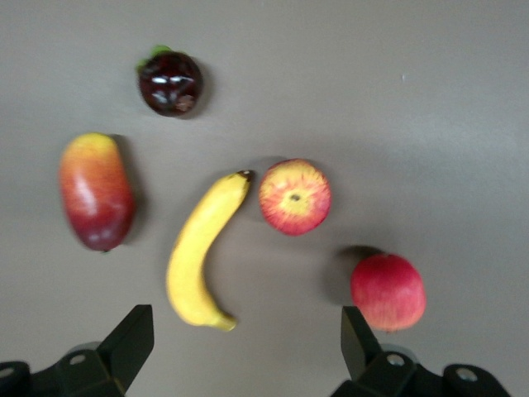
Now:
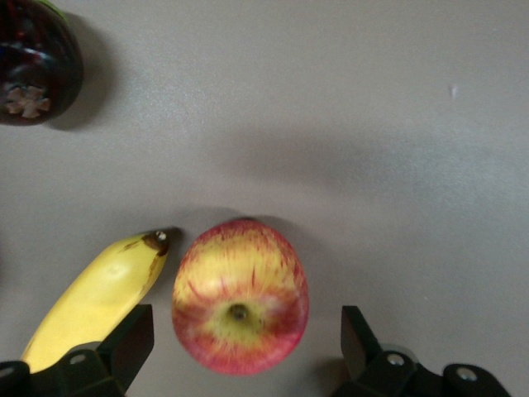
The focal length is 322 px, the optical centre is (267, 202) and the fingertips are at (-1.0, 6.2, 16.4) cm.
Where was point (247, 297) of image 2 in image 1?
[300, 187]
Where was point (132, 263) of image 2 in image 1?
[234, 185]
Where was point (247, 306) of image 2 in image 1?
[299, 194]
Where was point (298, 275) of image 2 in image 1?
[324, 178]
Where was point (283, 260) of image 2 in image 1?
[316, 170]
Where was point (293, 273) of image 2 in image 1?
[321, 176]
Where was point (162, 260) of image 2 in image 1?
[248, 184]
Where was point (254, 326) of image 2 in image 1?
[304, 204]
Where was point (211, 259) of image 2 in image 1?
[280, 171]
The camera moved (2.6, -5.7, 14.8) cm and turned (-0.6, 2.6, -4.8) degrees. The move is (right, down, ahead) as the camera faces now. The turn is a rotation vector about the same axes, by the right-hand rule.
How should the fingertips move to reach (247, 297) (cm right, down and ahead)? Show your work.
In image 1: (300, 187)
Lens distortion: small
Corrected for the turn = (300, 187) rotated by (0.6, -2.6, 4.8) degrees = (287, 186)
Shift in y = 186 - 297 = -111 px
Pixels from centre = 186 - 202 = -16 px
Depth = (focal length * move down - pixels from centre * move ahead) / shift = (322 * (-5.7) - (-16) * 14.8) / (-111) = (-1835.4 - (-236.8)) / (-111) = -1598.6 / (-111) = 14.4 cm
Right of the camera = (x - centre x) * depth / focal length = (247 - 267) * 14.4 / 322 = -0.9 cm
Down from the camera = (y - centre y) * depth / focal length = (297 - 202) * 14.4 / 322 = 4.2 cm
Offset = (right, down, depth) - fingertips = (-0.9, 4.2, 14.4) - (-1.0, 6.2, 16.4) = (0.1, -2.0, -2.0) cm
Between the fingers? no
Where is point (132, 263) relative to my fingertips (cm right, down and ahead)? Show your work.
In image 1: (234, 185)
Lens distortion: small
Corrected for the turn = (234, 185) rotated by (0.6, -2.6, 4.8) degrees = (221, 178)
Shift in x = 221 - 132 = 89 px
Pixels from centre = 221 - 267 = -46 px
Depth = (focal length * move right - pixels from centre * move ahead) / shift = (322 * 2.6 - (-46) * 14.8) / 89 = (837.2 - (-680.8)) / 89 = 1518 / 89 = 17.1 cm
Right of the camera = (x - centre x) * depth / focal length = (132 - 267) * 17.1 / 322 = -7.2 cm
Down from the camera = (y - centre y) * depth / focal length = (263 - 202) * 17.1 / 322 = 3.2 cm
Offset = (right, down, depth) - fingertips = (-7.2, 3.2, 17.1) - (-1.0, 6.2, 16.4) = (-6.2, -3.0, 0.7) cm
Between the fingers? no
